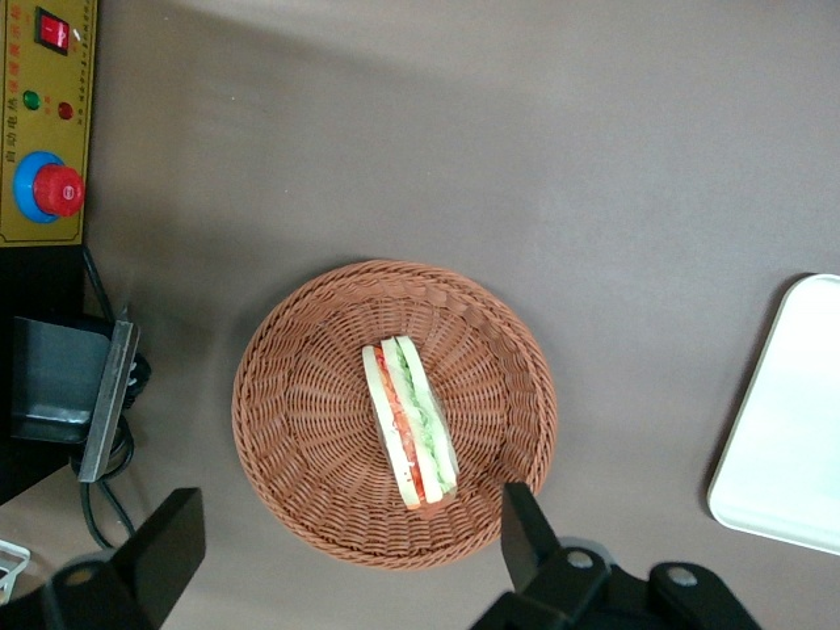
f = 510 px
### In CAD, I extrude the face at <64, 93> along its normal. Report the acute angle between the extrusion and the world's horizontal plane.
1°

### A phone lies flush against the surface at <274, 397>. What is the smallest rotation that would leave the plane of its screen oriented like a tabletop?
60°

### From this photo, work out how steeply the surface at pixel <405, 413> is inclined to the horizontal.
41°

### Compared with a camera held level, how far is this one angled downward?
81°

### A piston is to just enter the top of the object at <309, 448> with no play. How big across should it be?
27.2 centimeters

